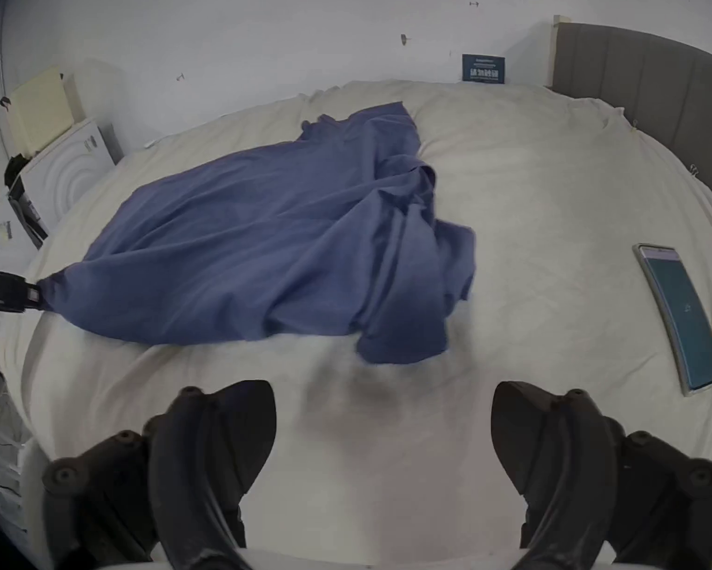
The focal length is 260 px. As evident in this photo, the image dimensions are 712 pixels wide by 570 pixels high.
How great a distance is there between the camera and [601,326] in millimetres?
140

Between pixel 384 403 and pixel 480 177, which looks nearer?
pixel 384 403

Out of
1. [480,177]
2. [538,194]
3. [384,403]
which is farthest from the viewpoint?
[480,177]

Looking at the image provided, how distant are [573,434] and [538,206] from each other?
0.249m

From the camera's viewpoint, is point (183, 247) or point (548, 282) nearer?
point (548, 282)

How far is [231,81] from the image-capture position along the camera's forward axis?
31.80 inches

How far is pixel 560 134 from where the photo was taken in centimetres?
30.6

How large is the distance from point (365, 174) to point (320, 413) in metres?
0.218

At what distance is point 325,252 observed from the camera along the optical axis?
16.3 cm

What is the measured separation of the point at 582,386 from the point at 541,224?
15.8cm

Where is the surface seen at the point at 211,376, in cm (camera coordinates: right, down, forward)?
(-10.9, 7.0, 17.5)

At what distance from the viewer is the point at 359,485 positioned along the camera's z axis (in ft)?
0.392

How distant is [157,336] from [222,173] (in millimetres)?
287

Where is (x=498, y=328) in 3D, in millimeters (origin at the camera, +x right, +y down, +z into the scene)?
(96, 31, 161)

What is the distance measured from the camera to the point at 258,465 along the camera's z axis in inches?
3.30

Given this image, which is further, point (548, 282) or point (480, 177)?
point (480, 177)

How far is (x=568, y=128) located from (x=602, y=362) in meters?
0.453

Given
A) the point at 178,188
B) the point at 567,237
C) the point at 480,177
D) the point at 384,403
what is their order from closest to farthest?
the point at 384,403, the point at 567,237, the point at 480,177, the point at 178,188

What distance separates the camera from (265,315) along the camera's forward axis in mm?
165

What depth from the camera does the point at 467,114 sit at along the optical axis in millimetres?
399

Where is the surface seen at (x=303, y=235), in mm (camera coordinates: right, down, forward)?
(-39, -36, 191)

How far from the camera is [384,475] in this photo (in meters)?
0.121

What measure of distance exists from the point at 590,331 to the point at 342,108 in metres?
0.621
